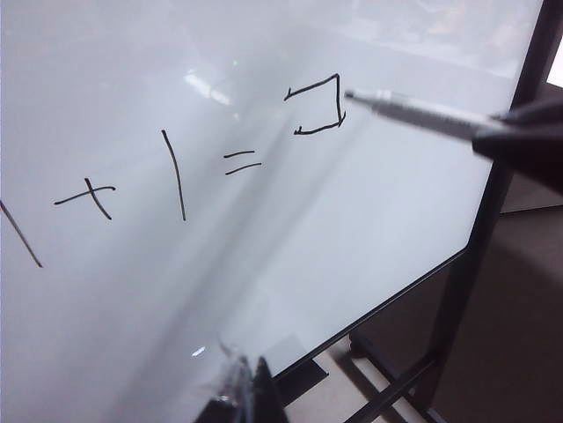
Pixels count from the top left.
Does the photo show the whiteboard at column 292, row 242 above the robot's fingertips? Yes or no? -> yes
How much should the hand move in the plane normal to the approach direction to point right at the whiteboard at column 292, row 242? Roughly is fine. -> 1 cm to the right, 13 cm down
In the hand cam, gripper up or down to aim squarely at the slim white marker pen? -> up
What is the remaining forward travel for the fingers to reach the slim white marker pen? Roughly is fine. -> 17 cm
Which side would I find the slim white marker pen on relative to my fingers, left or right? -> right
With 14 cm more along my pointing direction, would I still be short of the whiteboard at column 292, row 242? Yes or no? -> yes
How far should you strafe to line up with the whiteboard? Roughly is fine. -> 1 cm to the right
